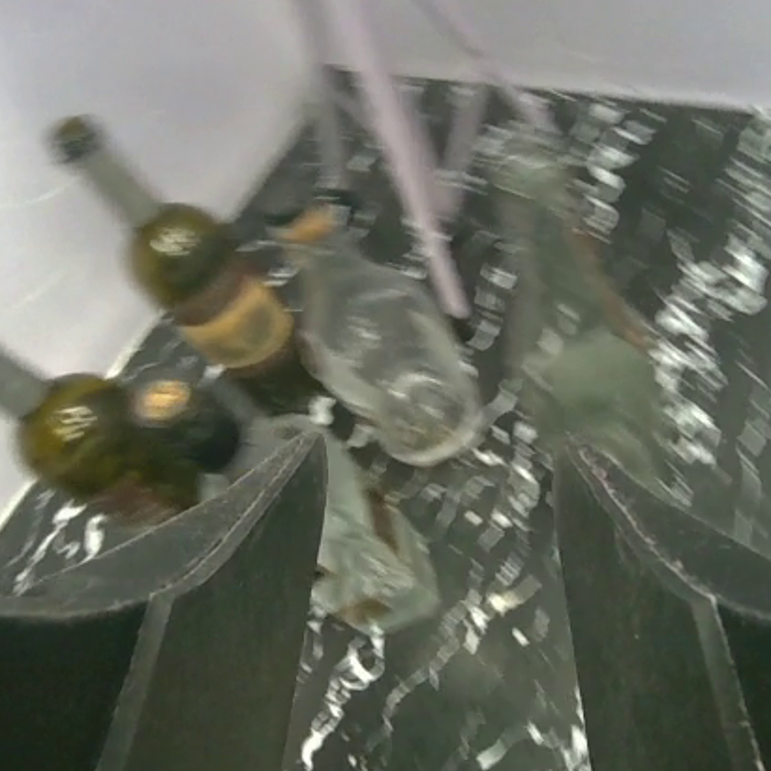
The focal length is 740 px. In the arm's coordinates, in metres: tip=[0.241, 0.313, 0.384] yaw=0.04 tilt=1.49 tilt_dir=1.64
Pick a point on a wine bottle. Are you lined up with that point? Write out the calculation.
Wine bottle: pixel (586, 368)
Spot straight below the gripper: (632, 731)
Offset right in the image ≈ 0.015 m, after correcting for the viewing angle (in raw pixels, the point is left of the landing spot)
Offset up in the image ≈ 0.143 m
Image right, in the arm's axes = (cos(yaw), sin(yaw)) = (cos(0.04), sin(0.04)) = (0.999, 0.040)
Image up, in the arm's axes = (-sin(yaw), cos(yaw)) = (-0.040, 0.999)
Move = offset right · image right + offset up · image up = 0.015 · (0.999, 0.040) + 0.143 · (-0.040, 0.999) = (0.009, 0.143) m
Target = tip + move = (0.241, 0.313) + (0.009, 0.143) = (0.250, 0.456) m
Length of the move = √(0.009² + 0.143²) = 0.143 m
Lined up (within 0.02 m)? 0.143 ≥ 0.02, so no
